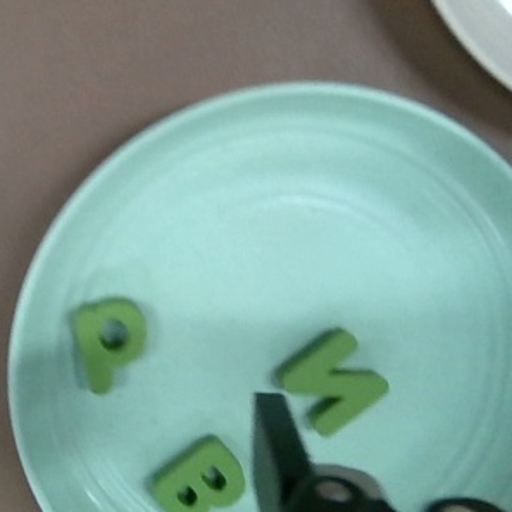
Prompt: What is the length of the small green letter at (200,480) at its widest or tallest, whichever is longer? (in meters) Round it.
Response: 0.03 m

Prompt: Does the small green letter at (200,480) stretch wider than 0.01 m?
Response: yep

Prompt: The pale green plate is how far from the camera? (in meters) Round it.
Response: 0.24 m

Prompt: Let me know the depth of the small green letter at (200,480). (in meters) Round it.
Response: 0.24 m

